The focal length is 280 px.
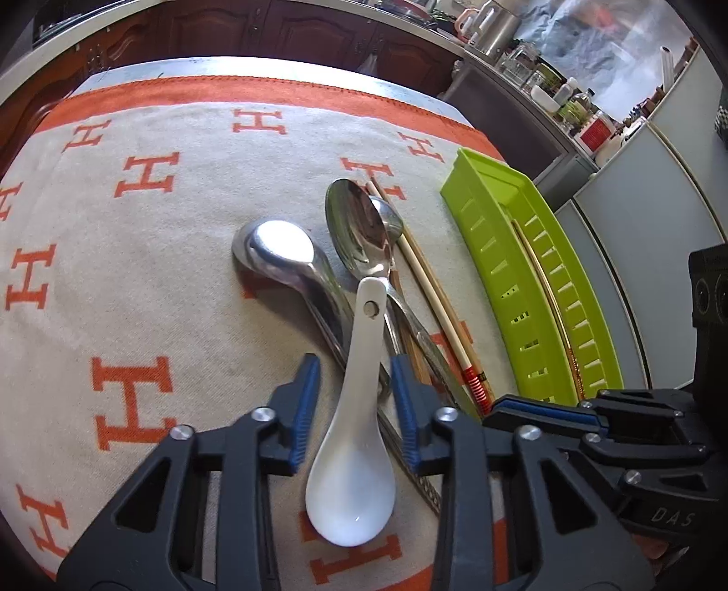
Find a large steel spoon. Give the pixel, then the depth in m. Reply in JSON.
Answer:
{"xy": [359, 227], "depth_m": 0.147}

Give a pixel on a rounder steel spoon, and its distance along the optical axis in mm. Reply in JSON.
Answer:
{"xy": [278, 250], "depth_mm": 129}

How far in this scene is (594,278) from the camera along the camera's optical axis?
1.616 feet

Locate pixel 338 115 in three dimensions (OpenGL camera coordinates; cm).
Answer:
(-1.9, 17.6, -25.1)

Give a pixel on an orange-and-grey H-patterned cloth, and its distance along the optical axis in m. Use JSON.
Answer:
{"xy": [137, 272], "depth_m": 0.114}

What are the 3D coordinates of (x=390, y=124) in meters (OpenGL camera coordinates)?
(0.038, 0.185, -0.280)

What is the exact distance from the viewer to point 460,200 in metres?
0.220

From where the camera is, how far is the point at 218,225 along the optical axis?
14.5 cm

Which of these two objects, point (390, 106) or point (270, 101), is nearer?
point (270, 101)

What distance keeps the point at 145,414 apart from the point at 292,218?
0.451ft

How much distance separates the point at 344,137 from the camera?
0.232 m

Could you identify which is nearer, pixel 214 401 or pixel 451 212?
pixel 214 401

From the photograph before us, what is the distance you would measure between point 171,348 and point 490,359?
0.622 feet

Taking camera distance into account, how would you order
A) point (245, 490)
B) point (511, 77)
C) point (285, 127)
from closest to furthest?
point (245, 490)
point (285, 127)
point (511, 77)

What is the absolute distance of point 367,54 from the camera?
727 mm

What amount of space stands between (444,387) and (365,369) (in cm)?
5.6

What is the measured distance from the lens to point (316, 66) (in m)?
0.327

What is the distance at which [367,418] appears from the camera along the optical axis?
11.3cm

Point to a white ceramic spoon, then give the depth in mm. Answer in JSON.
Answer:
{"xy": [359, 455], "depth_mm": 108}

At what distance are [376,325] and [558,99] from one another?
1.081 metres

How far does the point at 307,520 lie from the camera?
91 mm
